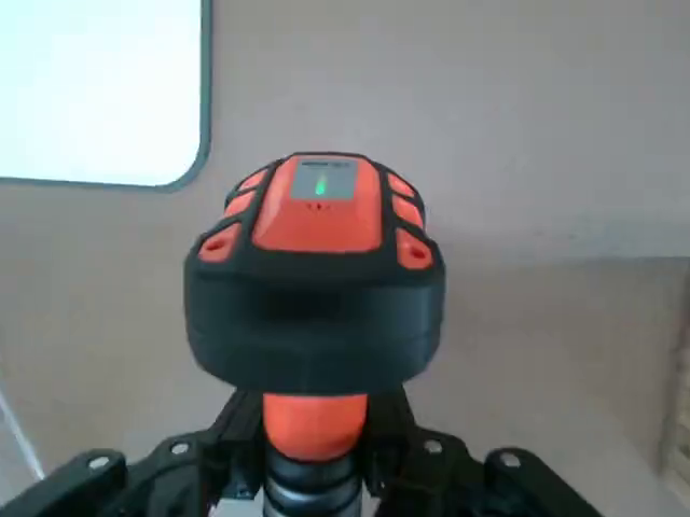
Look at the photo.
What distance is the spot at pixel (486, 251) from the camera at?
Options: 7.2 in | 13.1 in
13.1 in
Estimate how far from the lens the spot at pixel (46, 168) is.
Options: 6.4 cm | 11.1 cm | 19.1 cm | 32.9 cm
32.9 cm
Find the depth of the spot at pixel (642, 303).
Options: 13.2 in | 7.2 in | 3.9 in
13.2 in
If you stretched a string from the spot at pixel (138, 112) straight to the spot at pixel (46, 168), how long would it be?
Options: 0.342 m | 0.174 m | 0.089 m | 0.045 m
0.089 m
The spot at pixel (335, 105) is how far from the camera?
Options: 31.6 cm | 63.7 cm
31.6 cm
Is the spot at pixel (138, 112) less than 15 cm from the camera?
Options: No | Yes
No
